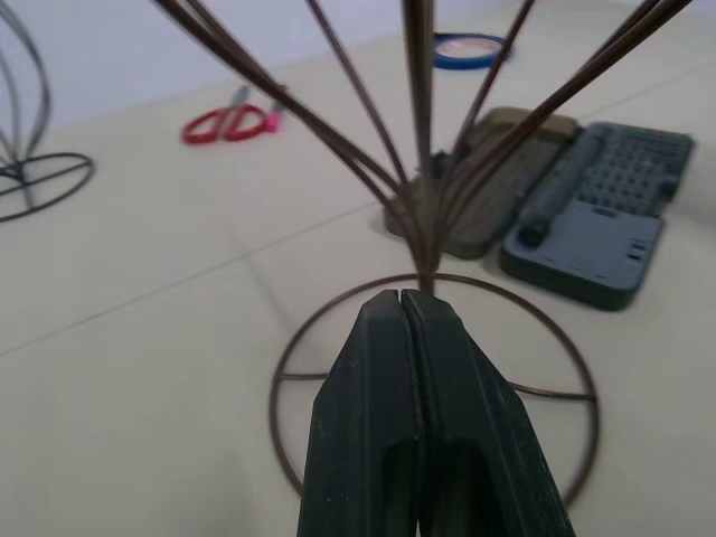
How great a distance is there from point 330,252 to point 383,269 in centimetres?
4.0

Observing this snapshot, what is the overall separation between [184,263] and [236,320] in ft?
0.246

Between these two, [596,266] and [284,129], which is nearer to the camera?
[596,266]

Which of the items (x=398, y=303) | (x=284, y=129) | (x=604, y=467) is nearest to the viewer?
(x=398, y=303)

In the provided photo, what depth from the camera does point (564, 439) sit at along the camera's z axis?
18.9cm

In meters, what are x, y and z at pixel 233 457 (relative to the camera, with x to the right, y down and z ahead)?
(-0.056, 0.084, 0.197)

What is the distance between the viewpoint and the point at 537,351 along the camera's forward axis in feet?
0.729

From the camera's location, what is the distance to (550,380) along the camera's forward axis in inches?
8.24

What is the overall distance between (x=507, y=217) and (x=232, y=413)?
203mm

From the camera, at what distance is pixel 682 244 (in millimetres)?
266

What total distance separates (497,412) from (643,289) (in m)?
0.230

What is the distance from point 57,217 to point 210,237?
0.151 m

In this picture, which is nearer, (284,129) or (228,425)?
(228,425)

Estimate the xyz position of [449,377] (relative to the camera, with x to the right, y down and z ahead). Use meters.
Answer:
(0.014, 0.016, 0.066)

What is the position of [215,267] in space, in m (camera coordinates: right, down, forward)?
(-0.096, -0.002, 0.296)

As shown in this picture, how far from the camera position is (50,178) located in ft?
1.364

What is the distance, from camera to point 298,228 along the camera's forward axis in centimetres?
32.0

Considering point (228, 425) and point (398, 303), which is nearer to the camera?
point (398, 303)

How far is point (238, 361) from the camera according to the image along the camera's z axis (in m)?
0.235

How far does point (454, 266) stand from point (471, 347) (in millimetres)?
205

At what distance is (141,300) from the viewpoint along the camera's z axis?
28.0cm

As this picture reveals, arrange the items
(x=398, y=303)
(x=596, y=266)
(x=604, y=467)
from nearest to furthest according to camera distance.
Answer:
(x=398, y=303) < (x=604, y=467) < (x=596, y=266)

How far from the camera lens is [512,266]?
0.851 ft
